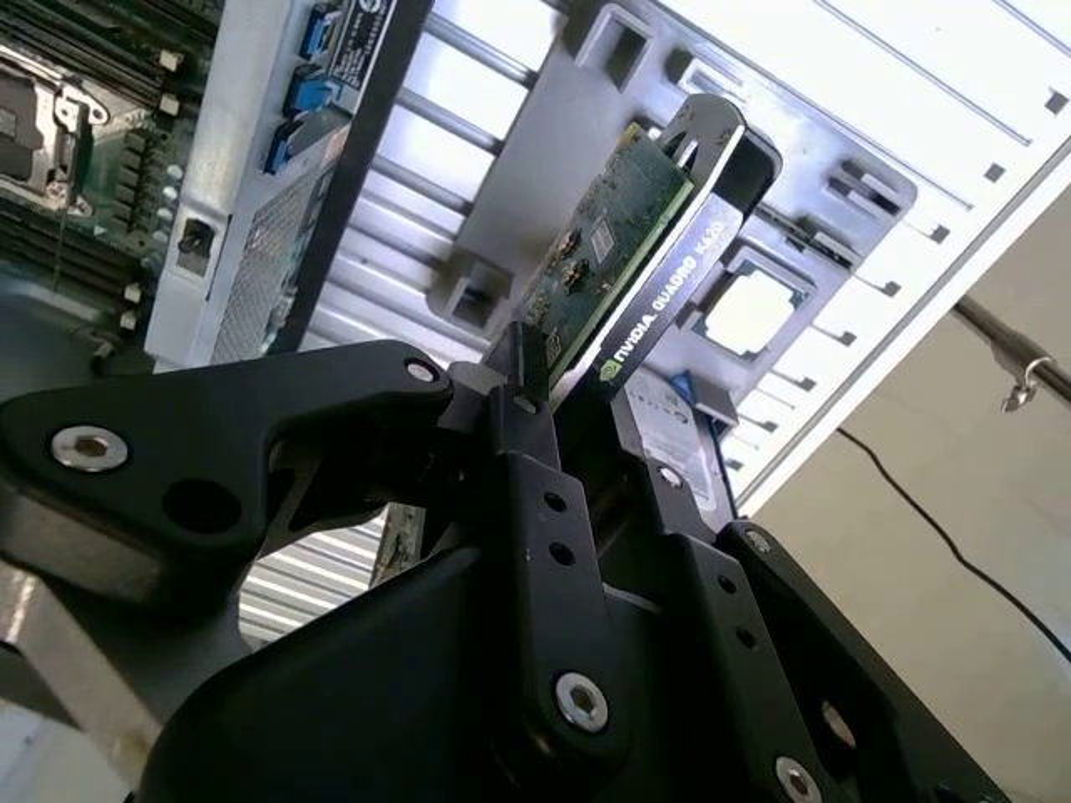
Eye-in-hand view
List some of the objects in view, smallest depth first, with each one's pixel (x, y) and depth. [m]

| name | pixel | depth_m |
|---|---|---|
| green circuit board | [640, 193] | 0.139 |
| green circuit board | [101, 101] | 0.336 |
| metal computer server | [168, 168] | 0.354 |
| metal rod | [1014, 352] | 0.546 |

